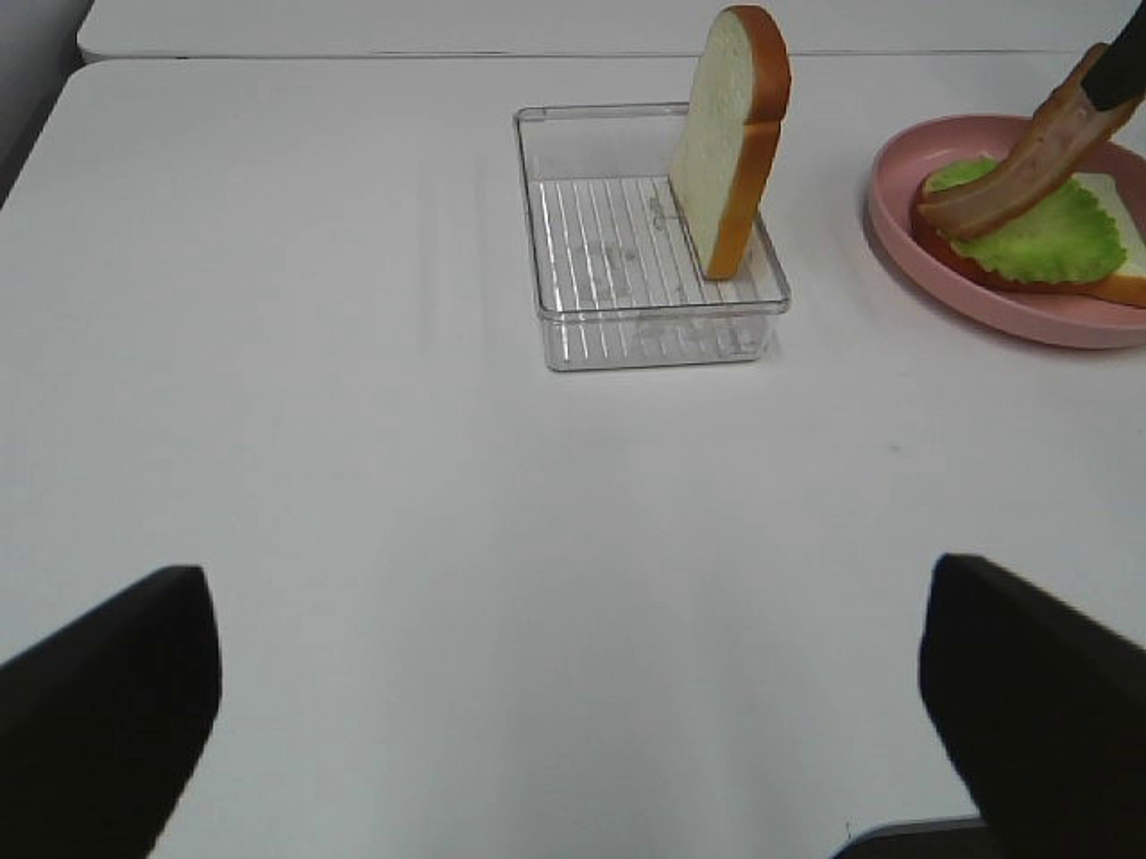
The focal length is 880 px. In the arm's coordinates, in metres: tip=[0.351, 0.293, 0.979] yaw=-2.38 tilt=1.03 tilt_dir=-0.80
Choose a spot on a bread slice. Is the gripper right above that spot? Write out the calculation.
Bread slice: at (742, 81)
Spot straight below the gripper: below the picture
Error right in the picture ≈ 0.091 m
Error up in the picture ≈ 0.359 m
Picture right, in the arm's axes = (cos(yaw), sin(yaw)) = (cos(-2.38), sin(-2.38)) = (-0.724, -0.690)
Picture up, in the arm's axes = (-sin(yaw), cos(yaw)) = (0.690, -0.724)
Move = error right × picture right + error up × picture up = 0.091 × (-0.724, -0.690) + 0.359 × (0.690, -0.724) = (0.182, -0.323) m
Target = tip + move = (0.351, 0.293) + (0.182, -0.323) = (0.533, -0.030) m
Distance to move = √(0.182² + (-0.323)²) = 0.371 m
Lined up (within 0.02 m)? 0.371 ≥ 0.02, so no
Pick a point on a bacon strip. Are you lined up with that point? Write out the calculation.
Bacon strip: at (1064, 129)
Spot straight below the gripper: below the picture
Error right in the picture ≈ 0.254 m
Error up in the picture ≈ 0.336 m
Picture right, in the arm's axes = (cos(yaw), sin(yaw)) = (cos(-2.38), sin(-2.38)) = (-0.724, -0.690)
Picture up, in the arm's axes = (-sin(yaw), cos(yaw)) = (0.690, -0.724)
Move = error right × picture right + error up × picture up = 0.254 × (-0.724, -0.690) + 0.336 × (0.690, -0.724) = (0.048, -0.419) m
Target = tip + move = (0.351, 0.293) + (0.048, -0.419) = (0.399, -0.126) m
Distance to move = √(0.048² + (-0.419)²) = 0.422 m
Lined up (within 0.02 m)? 0.422 ≥ 0.02, so no
